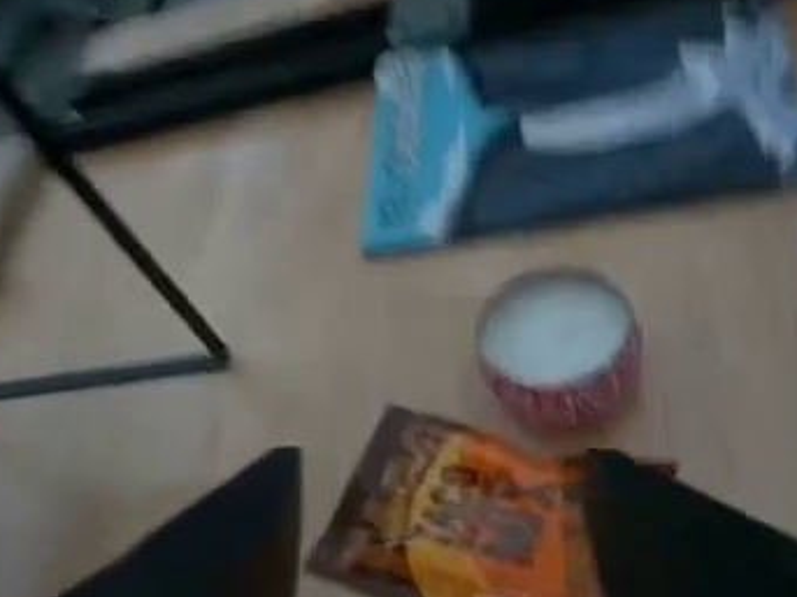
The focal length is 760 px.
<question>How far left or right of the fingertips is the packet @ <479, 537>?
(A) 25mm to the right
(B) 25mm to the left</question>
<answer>A</answer>
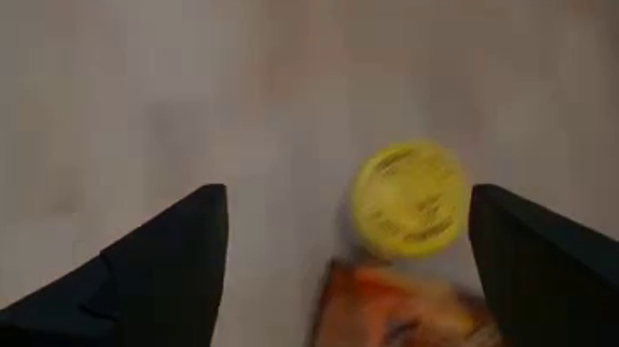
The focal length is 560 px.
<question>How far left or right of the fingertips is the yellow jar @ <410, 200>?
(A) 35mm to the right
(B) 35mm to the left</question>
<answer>A</answer>
